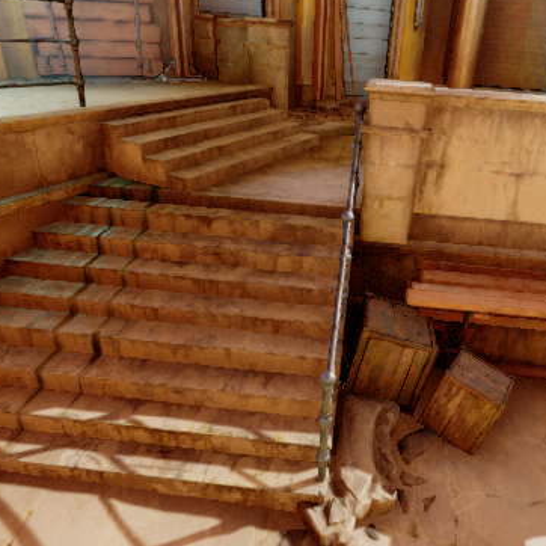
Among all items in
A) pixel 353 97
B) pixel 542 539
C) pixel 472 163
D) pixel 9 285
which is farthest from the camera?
pixel 353 97

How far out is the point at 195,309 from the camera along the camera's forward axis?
442cm

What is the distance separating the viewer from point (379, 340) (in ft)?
14.0

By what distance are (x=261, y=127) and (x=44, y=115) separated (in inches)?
115

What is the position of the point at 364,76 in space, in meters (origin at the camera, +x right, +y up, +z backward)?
(2.01, 4.23, -10.26)

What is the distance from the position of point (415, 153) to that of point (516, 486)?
3.10 metres

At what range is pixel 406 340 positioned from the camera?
4.25 metres

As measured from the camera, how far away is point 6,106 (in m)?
5.41

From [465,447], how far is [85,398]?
3.33 meters

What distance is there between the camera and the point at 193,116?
6273 mm

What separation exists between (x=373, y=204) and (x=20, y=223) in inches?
133

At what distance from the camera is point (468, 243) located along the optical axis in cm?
473

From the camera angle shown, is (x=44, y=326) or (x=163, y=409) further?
(x=44, y=326)

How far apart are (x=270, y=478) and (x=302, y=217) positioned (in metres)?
2.50

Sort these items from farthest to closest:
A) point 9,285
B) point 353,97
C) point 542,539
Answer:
point 353,97, point 9,285, point 542,539

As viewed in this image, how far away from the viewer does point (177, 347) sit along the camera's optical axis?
4.26 meters

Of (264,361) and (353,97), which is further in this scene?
(353,97)

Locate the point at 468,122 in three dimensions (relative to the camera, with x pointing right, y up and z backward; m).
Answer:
(1.81, 1.38, -4.24)

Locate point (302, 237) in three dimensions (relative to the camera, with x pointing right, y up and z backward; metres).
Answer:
(0.32, 0.35, -4.83)

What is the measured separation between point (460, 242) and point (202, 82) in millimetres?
5340

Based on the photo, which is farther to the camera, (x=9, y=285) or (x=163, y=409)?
(x=9, y=285)

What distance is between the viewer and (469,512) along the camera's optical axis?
3662 mm

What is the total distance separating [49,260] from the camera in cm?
493
